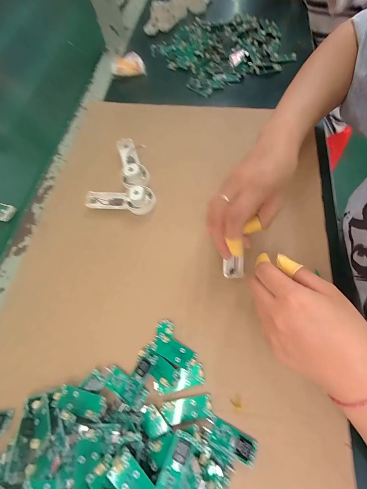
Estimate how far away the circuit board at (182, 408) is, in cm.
22.0
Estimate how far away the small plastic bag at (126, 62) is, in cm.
43.9
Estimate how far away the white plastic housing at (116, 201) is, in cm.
30.7
